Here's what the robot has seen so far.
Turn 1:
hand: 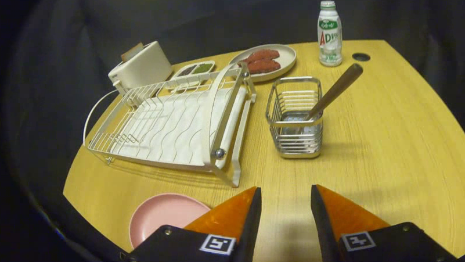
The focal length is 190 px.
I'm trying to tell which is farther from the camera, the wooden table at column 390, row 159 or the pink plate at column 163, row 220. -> the pink plate
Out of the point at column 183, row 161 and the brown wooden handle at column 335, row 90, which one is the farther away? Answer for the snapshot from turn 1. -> the point at column 183, row 161
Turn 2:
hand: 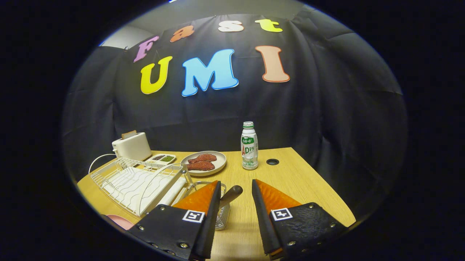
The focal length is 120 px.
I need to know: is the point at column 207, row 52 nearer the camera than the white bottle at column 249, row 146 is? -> no
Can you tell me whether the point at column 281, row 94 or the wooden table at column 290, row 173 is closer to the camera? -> the wooden table at column 290, row 173
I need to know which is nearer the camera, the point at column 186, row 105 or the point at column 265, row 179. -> the point at column 265, row 179
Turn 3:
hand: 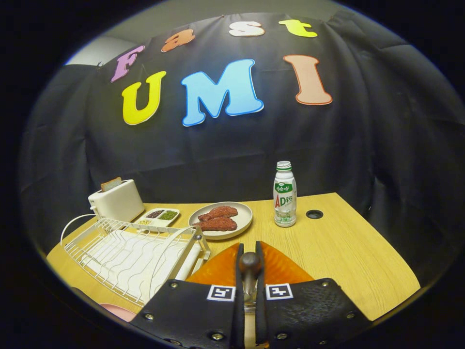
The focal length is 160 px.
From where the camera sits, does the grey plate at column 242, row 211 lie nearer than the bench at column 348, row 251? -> no
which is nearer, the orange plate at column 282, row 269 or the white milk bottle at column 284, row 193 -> the orange plate
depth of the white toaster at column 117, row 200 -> 456 mm
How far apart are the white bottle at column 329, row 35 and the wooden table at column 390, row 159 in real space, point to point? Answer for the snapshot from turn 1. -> 345 mm
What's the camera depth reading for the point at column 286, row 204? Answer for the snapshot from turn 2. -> 80 mm
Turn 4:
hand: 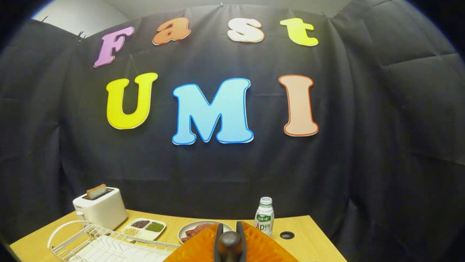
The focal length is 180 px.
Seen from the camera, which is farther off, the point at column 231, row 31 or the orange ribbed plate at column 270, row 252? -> the point at column 231, row 31
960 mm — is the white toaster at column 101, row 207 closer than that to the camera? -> yes
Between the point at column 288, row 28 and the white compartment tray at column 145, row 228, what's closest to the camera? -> the white compartment tray at column 145, row 228
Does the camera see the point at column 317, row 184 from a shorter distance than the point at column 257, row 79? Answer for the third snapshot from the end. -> yes
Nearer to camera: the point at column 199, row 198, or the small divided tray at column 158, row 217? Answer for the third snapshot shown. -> the small divided tray at column 158, row 217
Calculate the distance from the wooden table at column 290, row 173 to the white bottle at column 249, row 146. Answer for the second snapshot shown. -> 188 mm
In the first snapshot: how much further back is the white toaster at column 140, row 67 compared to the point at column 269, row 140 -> 217 mm
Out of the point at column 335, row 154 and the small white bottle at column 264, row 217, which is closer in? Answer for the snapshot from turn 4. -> the small white bottle at column 264, row 217
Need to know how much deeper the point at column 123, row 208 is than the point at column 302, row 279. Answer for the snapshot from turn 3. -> 411 mm
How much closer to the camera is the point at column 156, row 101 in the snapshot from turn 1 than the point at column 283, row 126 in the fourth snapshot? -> 137 mm
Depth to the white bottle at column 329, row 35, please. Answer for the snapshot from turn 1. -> 346 mm
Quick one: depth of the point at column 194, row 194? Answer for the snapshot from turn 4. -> 690 mm
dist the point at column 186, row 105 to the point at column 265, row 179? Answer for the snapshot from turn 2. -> 583 mm
